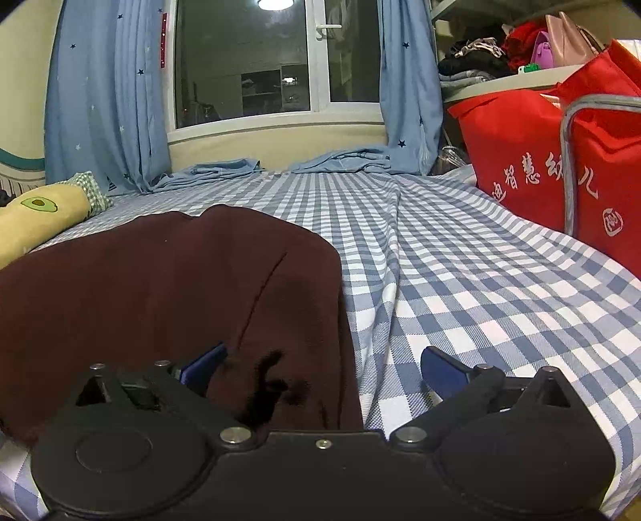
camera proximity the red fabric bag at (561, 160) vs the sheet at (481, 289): the sheet
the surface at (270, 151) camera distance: 141.9 cm
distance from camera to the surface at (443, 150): 108.7 cm
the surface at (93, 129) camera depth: 116.6 cm
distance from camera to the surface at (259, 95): 138.6 cm
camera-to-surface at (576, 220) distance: 32.5 cm
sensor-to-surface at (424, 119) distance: 106.5 cm
